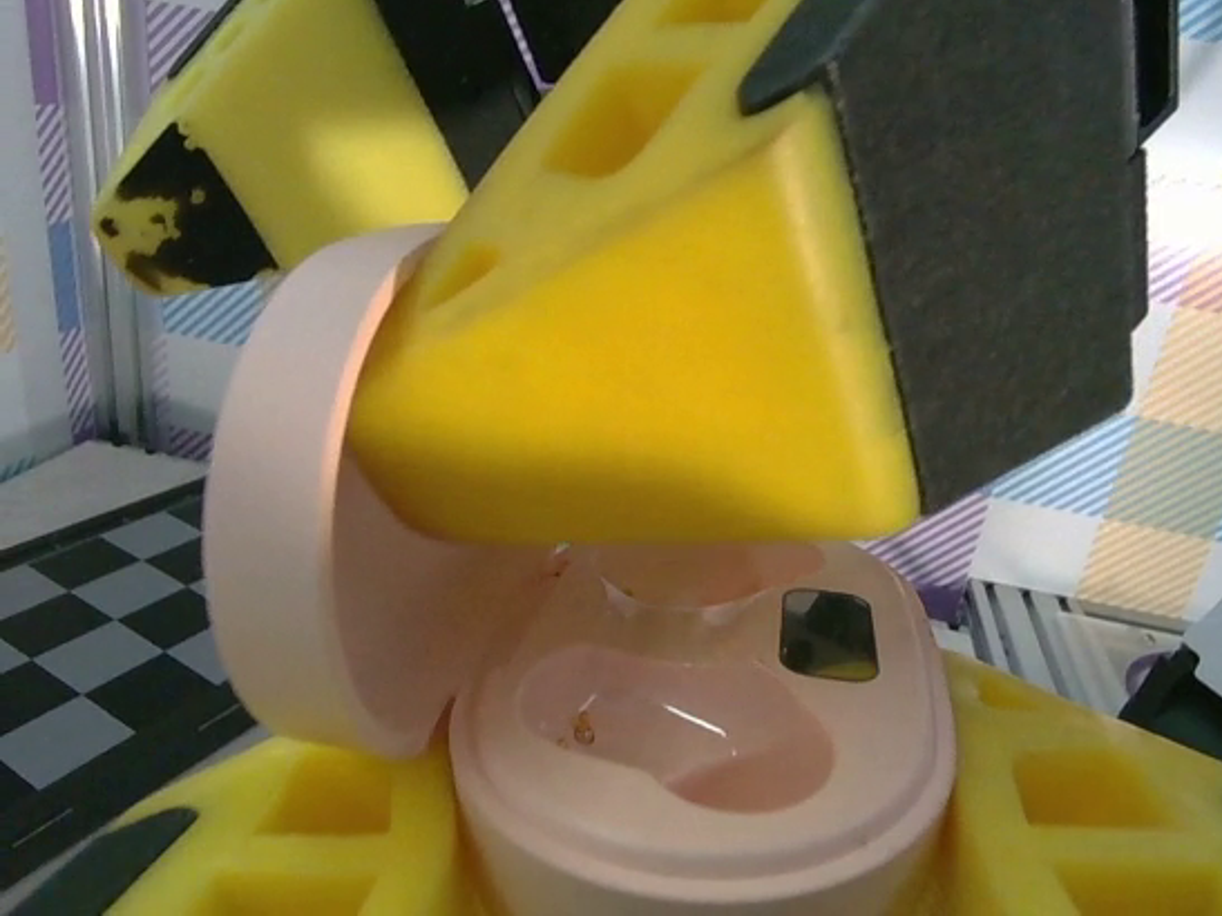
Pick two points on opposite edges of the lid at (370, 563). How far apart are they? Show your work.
True size ~ 3.5 cm
Edges: (278, 288), (430, 739)
Size in the image = sqrt((430 - 278)**2 + (739 - 288)**2) = 476 px
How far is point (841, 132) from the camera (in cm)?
4.8
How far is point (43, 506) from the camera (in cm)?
61.1
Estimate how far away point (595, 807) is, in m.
0.056
